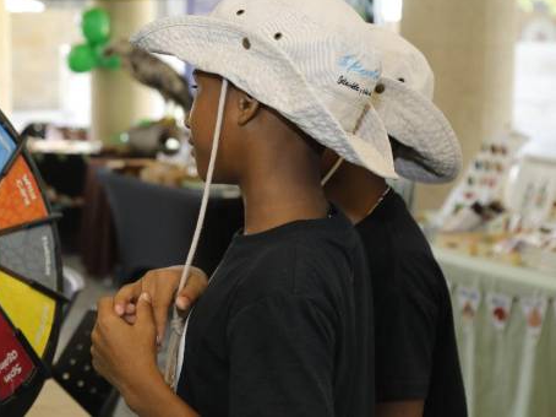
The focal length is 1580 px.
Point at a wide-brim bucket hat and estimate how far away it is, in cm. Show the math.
Location: (288, 60)
Endpoints: (163, 19), (391, 149)
Size in the image = sqrt((391 - 163)^2 + (149 - 19)^2) = 262 px
Real size ≈ 34.7 cm
Depth = focal length * real size / size in the image = 1580 * 34.7 / 262 = 209.3 cm
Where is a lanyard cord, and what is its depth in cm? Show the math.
Location: (195, 241)
Endpoints: (168, 383), (227, 81)
Size in the image = sqrt((227 - 168)^2 + (383 - 81)^2) = 308 px
Real size ≈ 42.1 cm
Depth = focal length * real size / size in the image = 1580 * 42.1 / 308 = 216.0 cm
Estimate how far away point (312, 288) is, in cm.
198.5
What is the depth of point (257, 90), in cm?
204.1
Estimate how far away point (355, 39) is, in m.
2.100
